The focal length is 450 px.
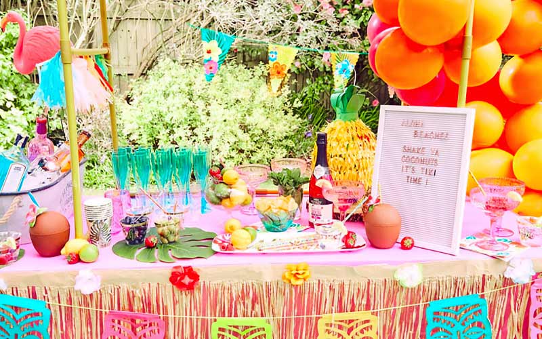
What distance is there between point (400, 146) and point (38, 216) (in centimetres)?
97

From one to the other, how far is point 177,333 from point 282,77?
3.06 m

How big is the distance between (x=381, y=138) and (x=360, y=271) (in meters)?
0.40

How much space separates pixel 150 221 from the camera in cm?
134

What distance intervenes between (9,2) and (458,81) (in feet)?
13.5

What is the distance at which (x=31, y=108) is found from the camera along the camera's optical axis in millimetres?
3764

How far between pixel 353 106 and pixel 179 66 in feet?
10.2

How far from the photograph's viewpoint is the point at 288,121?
427 centimetres

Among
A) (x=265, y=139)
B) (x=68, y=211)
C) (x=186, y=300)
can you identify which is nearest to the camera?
(x=186, y=300)

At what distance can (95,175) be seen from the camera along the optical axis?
12.9ft

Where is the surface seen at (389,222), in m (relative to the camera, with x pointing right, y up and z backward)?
(0.31, -0.14, -1.16)

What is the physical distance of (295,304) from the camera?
3.70 feet

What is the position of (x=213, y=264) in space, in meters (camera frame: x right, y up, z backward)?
(-0.14, -0.23, -1.10)

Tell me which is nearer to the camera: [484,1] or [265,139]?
[484,1]

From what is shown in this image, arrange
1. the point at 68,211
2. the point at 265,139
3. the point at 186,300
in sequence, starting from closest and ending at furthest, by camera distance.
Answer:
1. the point at 186,300
2. the point at 68,211
3. the point at 265,139

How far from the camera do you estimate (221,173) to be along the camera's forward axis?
1376 mm

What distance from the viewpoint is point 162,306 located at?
1.11 meters

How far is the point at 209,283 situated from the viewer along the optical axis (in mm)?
1104

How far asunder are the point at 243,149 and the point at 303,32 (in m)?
1.29

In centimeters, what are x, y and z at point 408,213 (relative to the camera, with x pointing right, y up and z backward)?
(38, -12, -123)

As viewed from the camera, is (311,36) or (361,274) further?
(311,36)

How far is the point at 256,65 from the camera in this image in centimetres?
441

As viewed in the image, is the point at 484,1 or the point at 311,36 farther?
the point at 311,36
